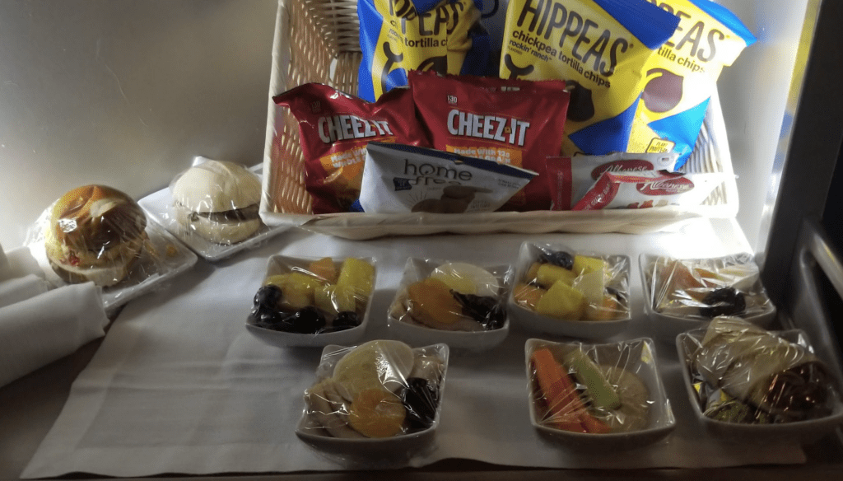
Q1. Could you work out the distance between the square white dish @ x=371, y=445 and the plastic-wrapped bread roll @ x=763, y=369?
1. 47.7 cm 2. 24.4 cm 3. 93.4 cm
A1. 2. 24.4 cm

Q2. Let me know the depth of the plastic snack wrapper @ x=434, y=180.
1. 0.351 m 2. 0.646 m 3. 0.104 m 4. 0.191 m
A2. 2. 0.646 m

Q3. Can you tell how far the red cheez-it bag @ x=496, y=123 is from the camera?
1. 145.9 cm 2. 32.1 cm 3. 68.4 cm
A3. 3. 68.4 cm

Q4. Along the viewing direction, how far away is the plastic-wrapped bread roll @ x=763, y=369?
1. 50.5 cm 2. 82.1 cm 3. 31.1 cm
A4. 1. 50.5 cm

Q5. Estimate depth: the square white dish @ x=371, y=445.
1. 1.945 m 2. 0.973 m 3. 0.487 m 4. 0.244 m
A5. 3. 0.487 m

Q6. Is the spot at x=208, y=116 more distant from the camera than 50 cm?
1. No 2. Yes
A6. 2. Yes

